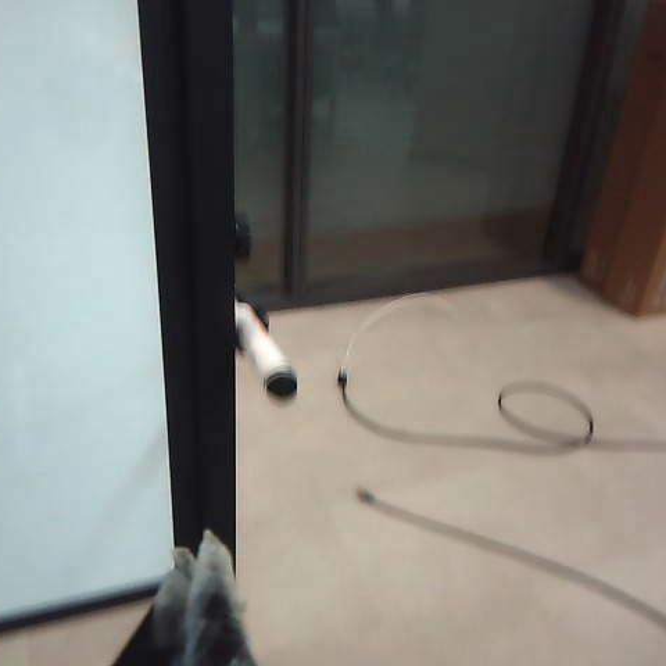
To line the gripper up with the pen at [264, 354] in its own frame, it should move 0.009 m to the right and 0.082 m down.
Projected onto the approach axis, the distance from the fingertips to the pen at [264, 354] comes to 0.184 m.
